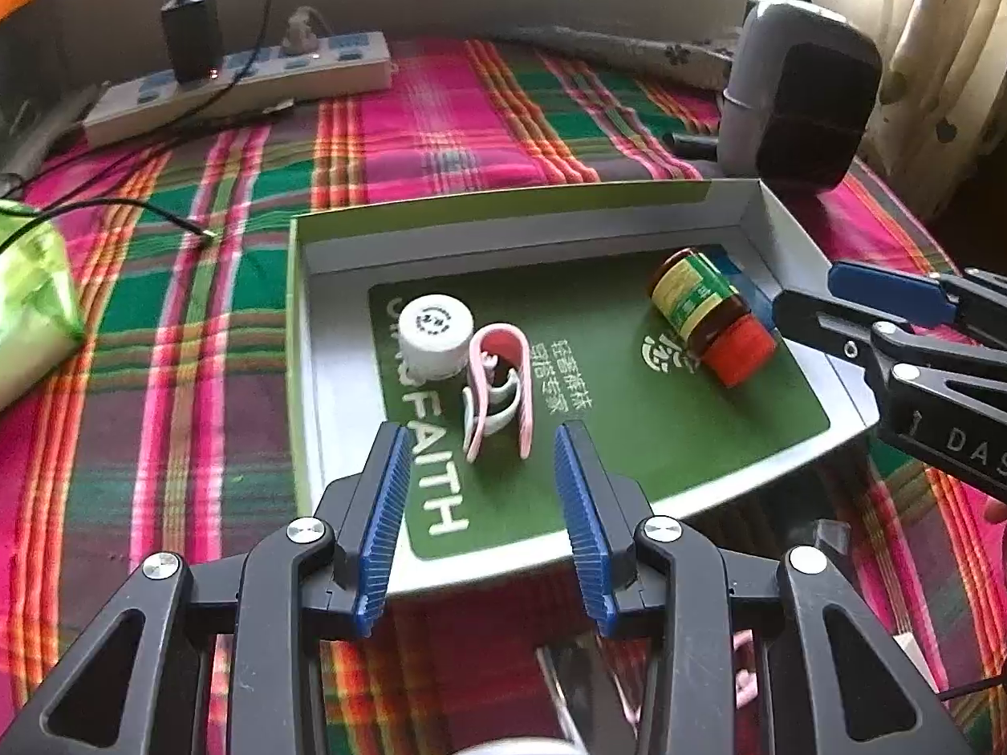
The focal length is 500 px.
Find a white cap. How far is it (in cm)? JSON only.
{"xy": [436, 325], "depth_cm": 17.7}
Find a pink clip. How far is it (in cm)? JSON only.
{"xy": [503, 339], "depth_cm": 18.0}
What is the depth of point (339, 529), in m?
0.08
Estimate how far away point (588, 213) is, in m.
0.23
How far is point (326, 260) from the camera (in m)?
0.21
